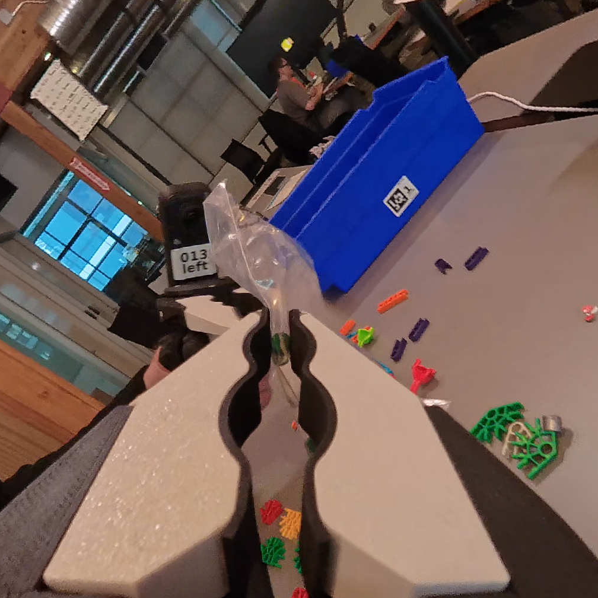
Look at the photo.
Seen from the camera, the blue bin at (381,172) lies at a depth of 607 mm.
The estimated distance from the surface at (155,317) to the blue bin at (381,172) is 2220 mm.
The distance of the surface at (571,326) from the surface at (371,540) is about 314 mm.
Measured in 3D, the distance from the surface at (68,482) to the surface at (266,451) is 477 mm.
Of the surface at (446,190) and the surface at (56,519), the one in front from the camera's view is the surface at (56,519).
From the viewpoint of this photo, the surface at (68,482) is 72 mm away.
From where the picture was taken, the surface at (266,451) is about 525 mm away.
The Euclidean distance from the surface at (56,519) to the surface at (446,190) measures 611 mm.
